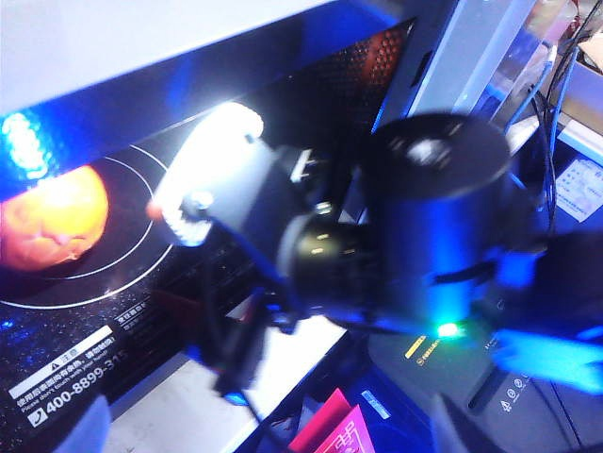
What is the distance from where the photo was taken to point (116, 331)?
0.28 m

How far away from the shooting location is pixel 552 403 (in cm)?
62.3

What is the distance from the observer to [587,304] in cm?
17.7

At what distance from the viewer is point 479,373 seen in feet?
2.07

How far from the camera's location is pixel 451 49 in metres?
0.26

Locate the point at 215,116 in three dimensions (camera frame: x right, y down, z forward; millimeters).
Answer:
(-43, -50, 194)

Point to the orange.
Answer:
(52, 217)

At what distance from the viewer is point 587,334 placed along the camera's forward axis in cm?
17.3

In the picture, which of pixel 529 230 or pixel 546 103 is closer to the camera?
pixel 529 230

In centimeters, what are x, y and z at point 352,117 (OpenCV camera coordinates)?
(2.8, -7.2, 28.1)

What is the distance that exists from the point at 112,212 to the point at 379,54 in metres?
0.23

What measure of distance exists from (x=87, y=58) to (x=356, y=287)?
156 mm

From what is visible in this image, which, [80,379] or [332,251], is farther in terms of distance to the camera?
[80,379]

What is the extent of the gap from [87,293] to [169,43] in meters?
0.23

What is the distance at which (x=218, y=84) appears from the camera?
0.436 ft

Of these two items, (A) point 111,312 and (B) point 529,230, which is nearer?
(B) point 529,230

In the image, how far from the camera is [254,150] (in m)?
0.21

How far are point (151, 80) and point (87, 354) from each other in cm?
22.0
